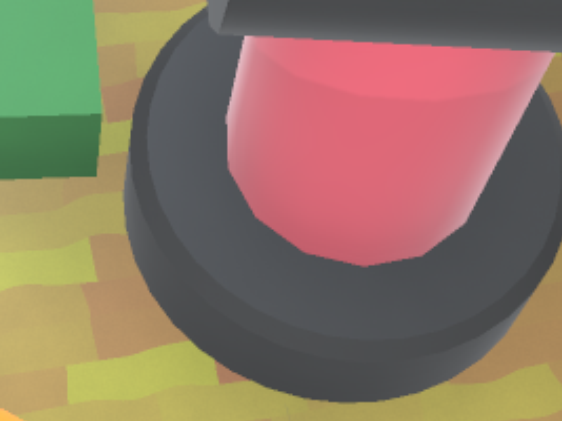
Find the depth of the block seen at (11, 26). I need it in centimetres.

Around 42.1 centimetres.

Find the depth of the spot at (337, 226). I need it in centimetres.

Around 38.7 centimetres.

Find the depth of the spot at (529, 234). I need it in centimetres.

Around 41.2 centimetres.

